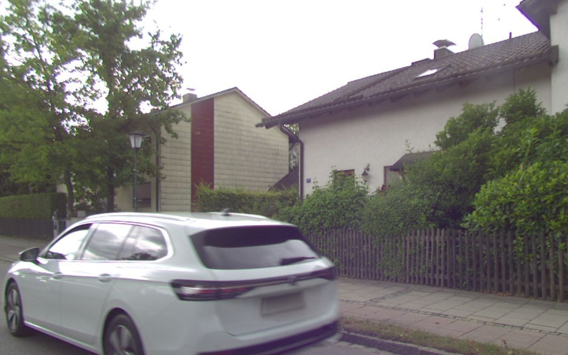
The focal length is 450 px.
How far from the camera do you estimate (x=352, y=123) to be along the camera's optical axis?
49.1 ft

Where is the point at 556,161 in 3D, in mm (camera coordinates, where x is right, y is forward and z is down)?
(4331, 6873, -247)

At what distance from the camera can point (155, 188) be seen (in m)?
24.5

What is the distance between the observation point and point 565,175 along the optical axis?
653 cm

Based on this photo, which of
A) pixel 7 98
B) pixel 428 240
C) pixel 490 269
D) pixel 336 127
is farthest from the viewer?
pixel 7 98

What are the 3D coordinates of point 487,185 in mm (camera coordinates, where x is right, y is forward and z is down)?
(3980, 8545, 141)

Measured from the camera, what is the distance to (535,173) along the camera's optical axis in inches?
271

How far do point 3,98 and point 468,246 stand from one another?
20.2 metres

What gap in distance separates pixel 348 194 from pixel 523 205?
3739mm

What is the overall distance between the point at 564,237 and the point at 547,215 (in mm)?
403

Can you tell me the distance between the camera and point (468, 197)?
8614 millimetres

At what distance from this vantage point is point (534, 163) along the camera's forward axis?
7259 millimetres

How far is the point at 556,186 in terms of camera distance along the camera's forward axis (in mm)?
6418

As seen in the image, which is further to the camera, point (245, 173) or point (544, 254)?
point (245, 173)

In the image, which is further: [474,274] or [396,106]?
[396,106]

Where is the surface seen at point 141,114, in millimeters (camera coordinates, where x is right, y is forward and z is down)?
(-6517, 21324, -2794)

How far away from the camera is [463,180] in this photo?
836cm

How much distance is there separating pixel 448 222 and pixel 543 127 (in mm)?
2314

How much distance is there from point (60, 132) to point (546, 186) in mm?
21501

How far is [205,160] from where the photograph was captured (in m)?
26.0

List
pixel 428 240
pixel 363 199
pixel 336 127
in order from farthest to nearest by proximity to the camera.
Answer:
1. pixel 336 127
2. pixel 363 199
3. pixel 428 240

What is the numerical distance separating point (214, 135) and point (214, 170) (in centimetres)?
199

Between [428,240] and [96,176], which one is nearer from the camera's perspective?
[428,240]
